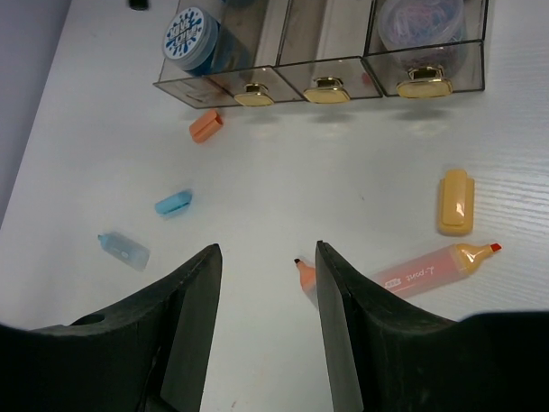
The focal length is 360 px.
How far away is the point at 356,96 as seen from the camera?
320 mm

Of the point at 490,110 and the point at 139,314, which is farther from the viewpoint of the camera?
the point at 490,110

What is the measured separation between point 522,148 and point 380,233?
0.387ft

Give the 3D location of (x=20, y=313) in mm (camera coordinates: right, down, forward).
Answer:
(-403, 170, 566)

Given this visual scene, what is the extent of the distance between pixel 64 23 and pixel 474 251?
2.687 ft

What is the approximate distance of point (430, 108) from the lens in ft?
0.948

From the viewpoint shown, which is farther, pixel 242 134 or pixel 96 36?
pixel 96 36

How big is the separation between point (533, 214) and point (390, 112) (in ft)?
0.441

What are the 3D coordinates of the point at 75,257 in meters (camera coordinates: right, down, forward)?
(-0.288, 0.074, 0.515)

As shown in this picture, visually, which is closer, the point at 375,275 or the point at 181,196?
the point at 375,275

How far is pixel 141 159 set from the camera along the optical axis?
47.9cm

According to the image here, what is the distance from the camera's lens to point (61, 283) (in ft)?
1.705

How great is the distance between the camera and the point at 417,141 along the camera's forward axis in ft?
0.949

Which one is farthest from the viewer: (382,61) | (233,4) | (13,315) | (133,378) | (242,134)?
(13,315)

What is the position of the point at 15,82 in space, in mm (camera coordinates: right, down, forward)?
(-479, -229, 660)

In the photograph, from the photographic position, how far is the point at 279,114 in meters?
0.371

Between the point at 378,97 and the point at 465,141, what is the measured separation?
84mm

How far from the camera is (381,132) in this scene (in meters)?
0.308

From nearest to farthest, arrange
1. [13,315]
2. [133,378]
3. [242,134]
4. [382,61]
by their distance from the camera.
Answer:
[133,378] < [382,61] < [242,134] < [13,315]

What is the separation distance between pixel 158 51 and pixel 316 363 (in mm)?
458

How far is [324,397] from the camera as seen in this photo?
0.287 m

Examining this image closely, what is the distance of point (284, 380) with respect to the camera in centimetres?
30.9

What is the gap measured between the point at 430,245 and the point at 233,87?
23.7cm
